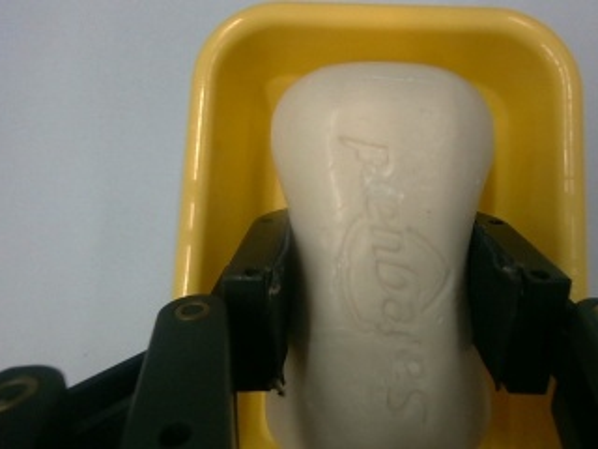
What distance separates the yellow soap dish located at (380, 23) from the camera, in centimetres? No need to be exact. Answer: 10
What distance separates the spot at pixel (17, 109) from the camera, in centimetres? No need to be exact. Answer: 14
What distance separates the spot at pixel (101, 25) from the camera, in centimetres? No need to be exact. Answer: 15
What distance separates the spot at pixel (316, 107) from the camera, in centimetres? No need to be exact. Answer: 7
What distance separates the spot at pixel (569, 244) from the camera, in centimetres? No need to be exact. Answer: 9
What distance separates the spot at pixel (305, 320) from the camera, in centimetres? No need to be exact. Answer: 8
